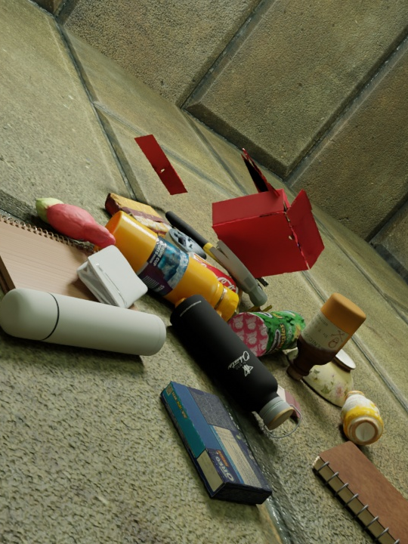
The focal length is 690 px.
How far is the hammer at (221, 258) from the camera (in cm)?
129.7
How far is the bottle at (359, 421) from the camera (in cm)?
113.4
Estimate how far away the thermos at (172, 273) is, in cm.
106.0
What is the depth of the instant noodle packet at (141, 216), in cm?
125.3
